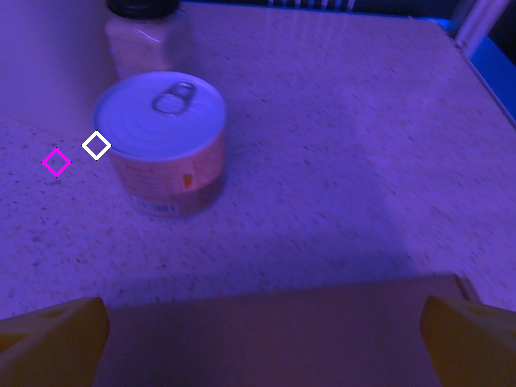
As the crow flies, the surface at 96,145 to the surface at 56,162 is 1.2 inches.
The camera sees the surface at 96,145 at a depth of 9.6 inches.
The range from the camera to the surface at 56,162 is 9.1 inches.
